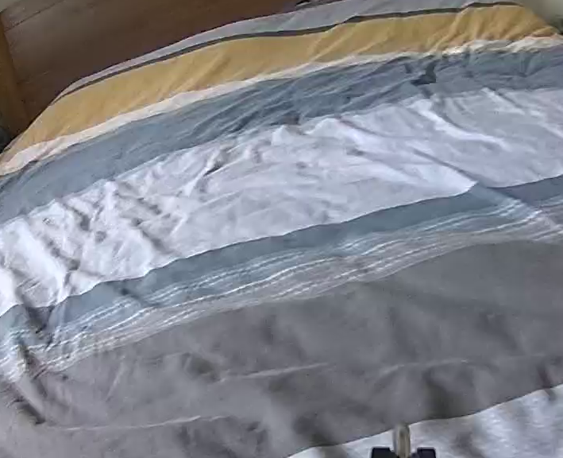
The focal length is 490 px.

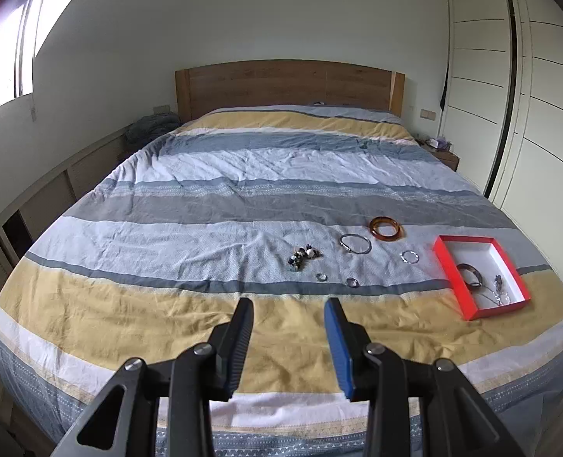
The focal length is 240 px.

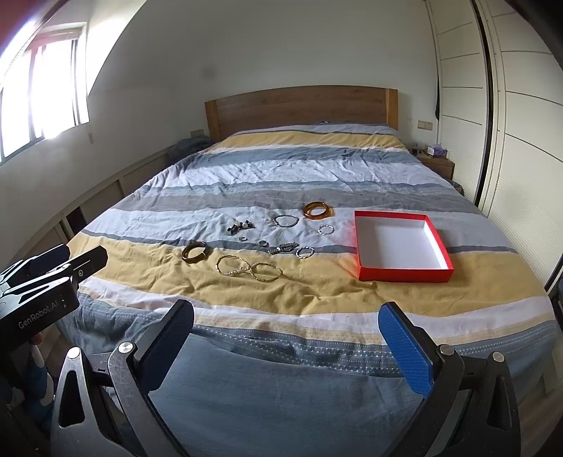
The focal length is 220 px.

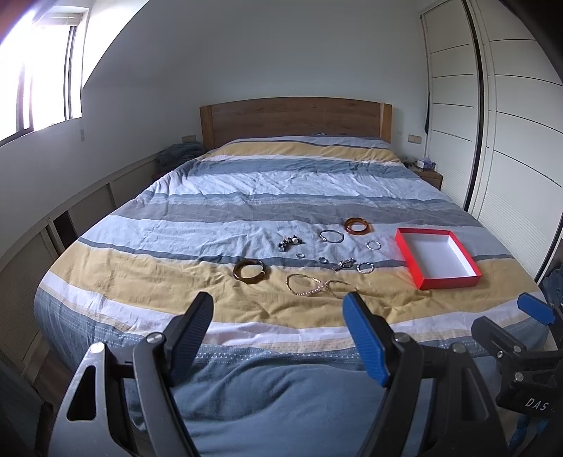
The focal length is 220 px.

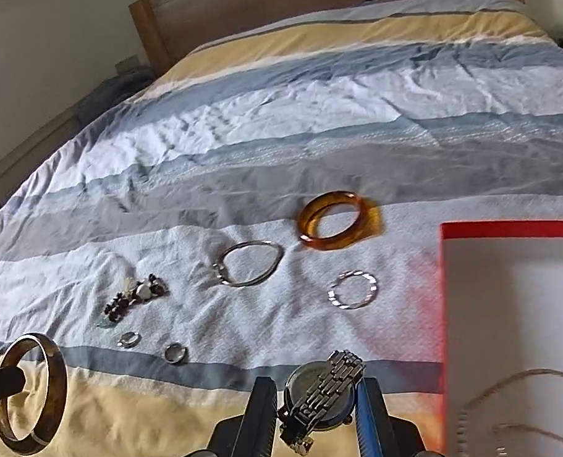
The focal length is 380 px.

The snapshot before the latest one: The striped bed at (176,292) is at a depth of 16.6 inches.
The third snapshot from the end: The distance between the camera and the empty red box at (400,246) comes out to 18.0 inches.
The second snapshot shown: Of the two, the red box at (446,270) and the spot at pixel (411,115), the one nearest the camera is the red box at (446,270).
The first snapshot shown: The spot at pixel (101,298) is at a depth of 18.3 inches.
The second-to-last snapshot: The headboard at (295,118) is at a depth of 69.8 inches.
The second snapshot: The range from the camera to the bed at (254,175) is 30.7 inches.
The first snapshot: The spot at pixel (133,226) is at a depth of 23.3 inches.
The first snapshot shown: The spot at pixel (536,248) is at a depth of 13.9 inches.
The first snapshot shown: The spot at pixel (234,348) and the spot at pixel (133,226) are 11.9 inches apart.
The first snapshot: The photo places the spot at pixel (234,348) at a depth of 13.7 inches.
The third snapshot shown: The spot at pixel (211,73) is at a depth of 63.3 inches.
